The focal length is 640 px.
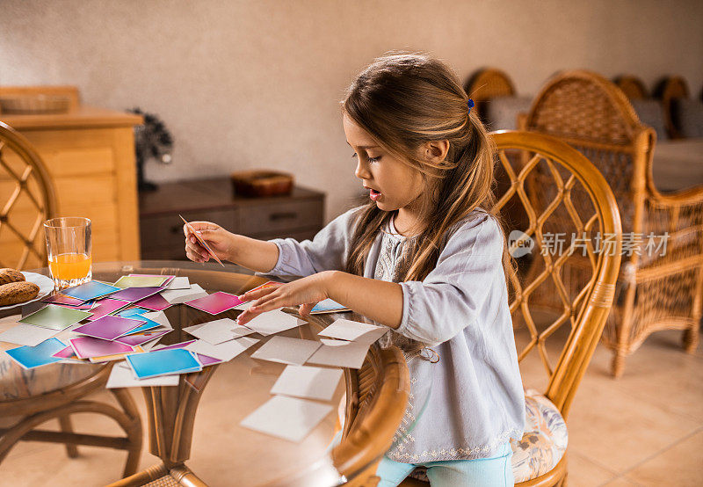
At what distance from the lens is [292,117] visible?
11.1 ft

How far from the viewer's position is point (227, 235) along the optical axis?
44.7 inches

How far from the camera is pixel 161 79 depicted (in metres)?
2.91

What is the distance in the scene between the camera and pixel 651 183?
2.22 metres

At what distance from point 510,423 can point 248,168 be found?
97.8 inches

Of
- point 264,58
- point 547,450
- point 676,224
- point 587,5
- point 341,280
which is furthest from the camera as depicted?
point 587,5

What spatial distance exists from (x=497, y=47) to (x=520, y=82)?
0.34 metres

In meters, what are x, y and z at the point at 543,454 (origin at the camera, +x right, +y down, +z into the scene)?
(0.31, 0.35, 1.05)

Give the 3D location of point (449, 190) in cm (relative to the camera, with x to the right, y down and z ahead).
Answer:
(16, -9, 107)

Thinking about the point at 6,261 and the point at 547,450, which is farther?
the point at 6,261

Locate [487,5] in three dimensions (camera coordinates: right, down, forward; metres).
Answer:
(0.85, -1.48, 3.99)

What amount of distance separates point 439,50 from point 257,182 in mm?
1722

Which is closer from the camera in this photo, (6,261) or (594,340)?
(594,340)

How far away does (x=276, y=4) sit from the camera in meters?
3.16

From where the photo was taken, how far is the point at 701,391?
228cm

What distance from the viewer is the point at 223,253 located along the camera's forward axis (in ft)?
3.73

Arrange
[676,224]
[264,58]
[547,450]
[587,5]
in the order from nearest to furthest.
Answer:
[547,450]
[676,224]
[264,58]
[587,5]

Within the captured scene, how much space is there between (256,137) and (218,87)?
324 millimetres

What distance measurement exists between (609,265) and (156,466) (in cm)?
86

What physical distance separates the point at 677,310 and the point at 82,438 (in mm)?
2266

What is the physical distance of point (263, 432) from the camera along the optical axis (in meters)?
0.67

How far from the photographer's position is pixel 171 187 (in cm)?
292
